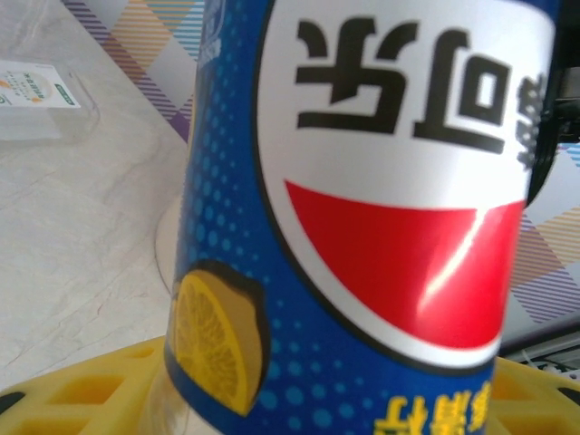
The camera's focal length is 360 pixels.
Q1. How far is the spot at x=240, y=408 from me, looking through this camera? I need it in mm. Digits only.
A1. 55

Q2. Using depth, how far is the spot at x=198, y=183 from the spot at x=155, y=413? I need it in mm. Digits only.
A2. 45

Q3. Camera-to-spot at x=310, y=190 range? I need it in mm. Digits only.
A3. 52

